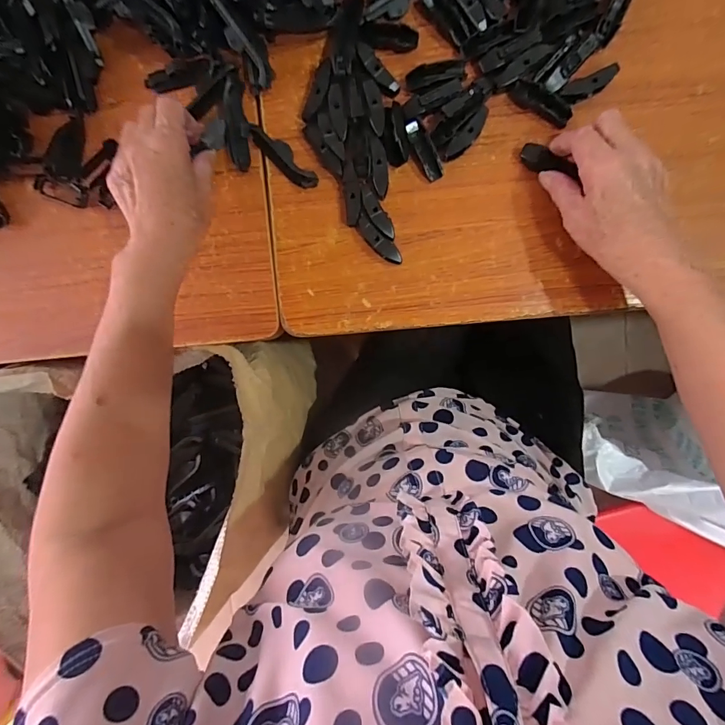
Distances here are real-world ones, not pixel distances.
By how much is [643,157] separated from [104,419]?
1.412 feet

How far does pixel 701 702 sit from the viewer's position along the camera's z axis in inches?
7.37

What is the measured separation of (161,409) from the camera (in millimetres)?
328

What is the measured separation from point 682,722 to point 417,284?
31.8 centimetres

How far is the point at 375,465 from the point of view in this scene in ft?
1.240

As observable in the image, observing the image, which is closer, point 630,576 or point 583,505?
point 630,576

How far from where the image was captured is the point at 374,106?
0.355 meters

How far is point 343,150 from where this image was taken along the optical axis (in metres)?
0.361

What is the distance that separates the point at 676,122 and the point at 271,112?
0.356 m

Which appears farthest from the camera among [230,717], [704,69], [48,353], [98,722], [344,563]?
[48,353]

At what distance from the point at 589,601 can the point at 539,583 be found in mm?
30

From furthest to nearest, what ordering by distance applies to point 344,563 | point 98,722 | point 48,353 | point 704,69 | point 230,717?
point 48,353, point 704,69, point 344,563, point 230,717, point 98,722

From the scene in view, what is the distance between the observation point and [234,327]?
397mm

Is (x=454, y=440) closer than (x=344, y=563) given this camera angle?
No

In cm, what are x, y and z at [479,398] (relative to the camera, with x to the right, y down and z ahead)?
(13.7, 4.1, 47.8)

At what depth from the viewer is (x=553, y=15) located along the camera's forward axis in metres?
0.341

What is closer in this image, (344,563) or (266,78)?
(344,563)

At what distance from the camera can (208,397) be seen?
1.565 feet

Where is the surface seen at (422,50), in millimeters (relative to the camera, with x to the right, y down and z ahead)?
(53, -273, 362)

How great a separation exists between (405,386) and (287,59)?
0.358 m

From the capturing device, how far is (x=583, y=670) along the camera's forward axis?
0.622ft

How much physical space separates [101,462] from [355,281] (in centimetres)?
24.7

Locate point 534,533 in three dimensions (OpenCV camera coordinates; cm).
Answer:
(11.7, 11.5, 27.7)
